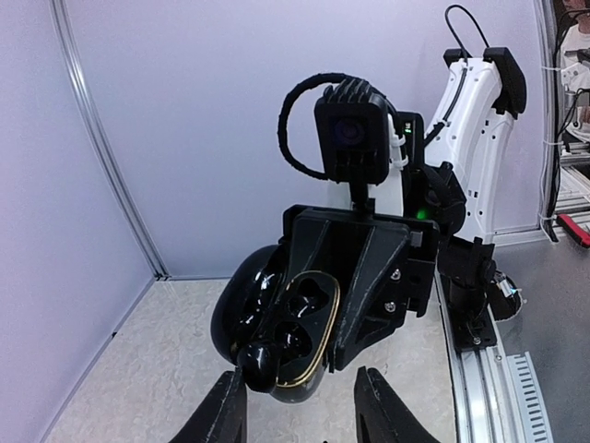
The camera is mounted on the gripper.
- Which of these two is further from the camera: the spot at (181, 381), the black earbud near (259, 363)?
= spot at (181, 381)
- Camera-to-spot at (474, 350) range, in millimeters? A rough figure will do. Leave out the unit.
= 423
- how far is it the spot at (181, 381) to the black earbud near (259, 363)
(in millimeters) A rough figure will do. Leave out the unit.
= 523
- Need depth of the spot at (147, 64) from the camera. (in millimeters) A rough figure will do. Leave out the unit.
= 611
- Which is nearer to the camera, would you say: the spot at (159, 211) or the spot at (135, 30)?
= spot at (135, 30)
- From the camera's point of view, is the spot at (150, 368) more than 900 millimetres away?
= no
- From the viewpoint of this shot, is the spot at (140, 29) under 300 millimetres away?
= no
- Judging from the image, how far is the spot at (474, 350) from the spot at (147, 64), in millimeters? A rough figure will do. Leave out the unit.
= 832
